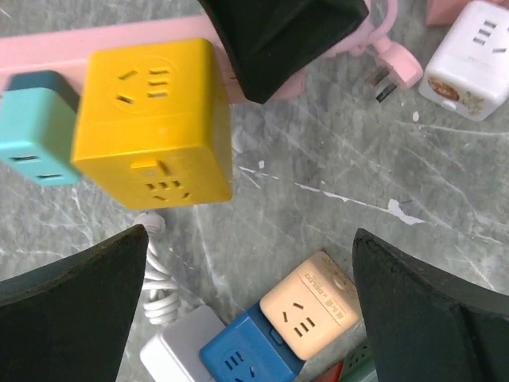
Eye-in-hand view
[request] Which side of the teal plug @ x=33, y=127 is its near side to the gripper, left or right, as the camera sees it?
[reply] right
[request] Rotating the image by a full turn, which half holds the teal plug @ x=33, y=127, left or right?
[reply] left
